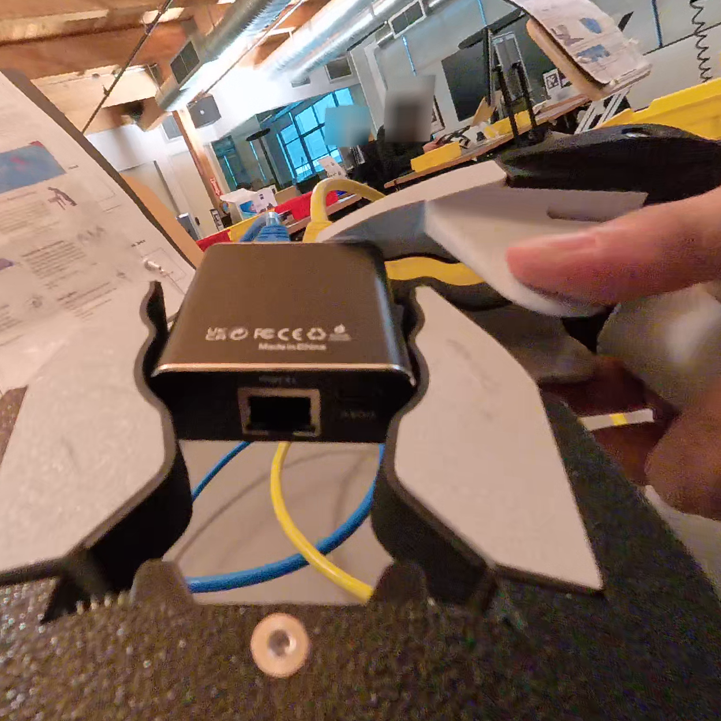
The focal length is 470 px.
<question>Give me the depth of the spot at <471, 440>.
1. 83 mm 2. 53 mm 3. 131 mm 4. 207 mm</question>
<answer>1</answer>
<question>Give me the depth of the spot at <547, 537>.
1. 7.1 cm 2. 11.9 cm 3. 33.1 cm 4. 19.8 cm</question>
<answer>1</answer>
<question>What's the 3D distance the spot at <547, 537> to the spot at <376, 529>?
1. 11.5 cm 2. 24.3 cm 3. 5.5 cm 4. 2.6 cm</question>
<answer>4</answer>
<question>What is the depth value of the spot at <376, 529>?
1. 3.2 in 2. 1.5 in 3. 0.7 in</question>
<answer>1</answer>
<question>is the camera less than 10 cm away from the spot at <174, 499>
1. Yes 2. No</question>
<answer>1</answer>
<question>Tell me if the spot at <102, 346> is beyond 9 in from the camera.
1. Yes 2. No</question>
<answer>2</answer>
